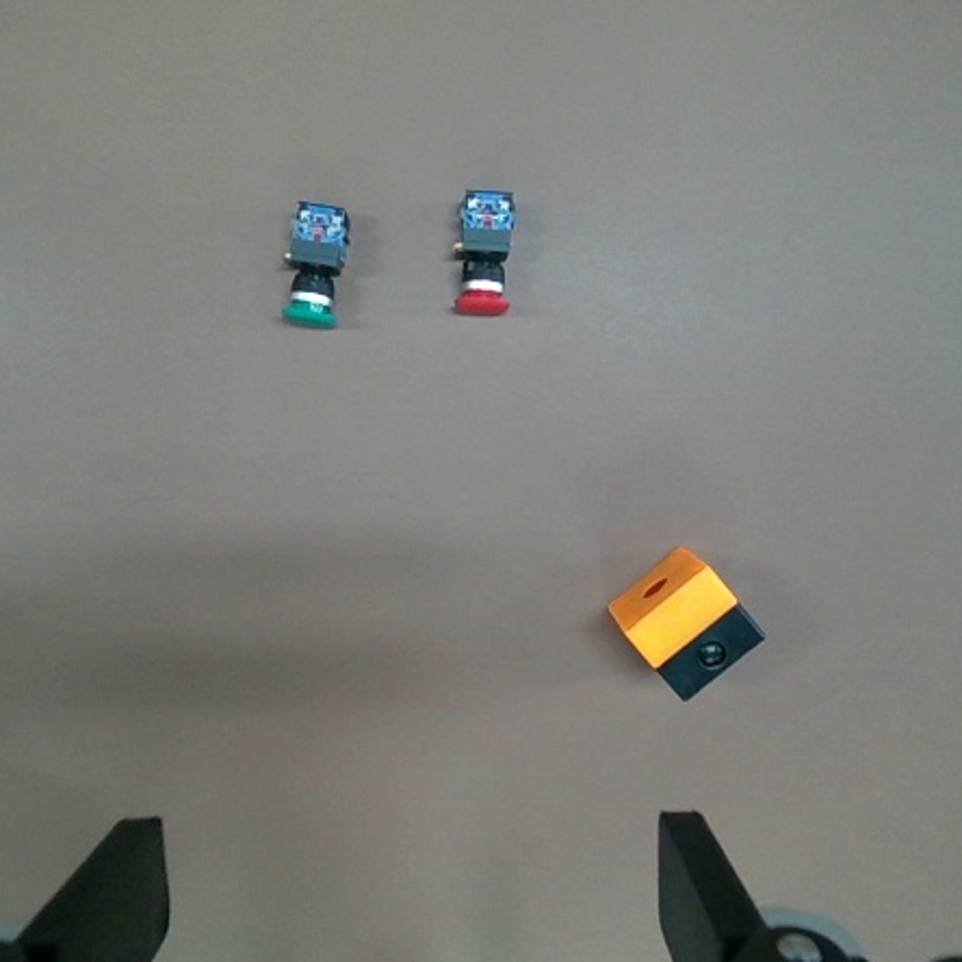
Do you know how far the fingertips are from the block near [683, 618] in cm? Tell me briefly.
About 41.9 cm straight-line.
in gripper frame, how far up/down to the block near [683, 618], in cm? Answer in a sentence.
Move 4.8 cm down.
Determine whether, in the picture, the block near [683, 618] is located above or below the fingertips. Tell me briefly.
The block near [683, 618] appears above the fingertips in the picture.
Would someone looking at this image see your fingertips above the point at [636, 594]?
No.
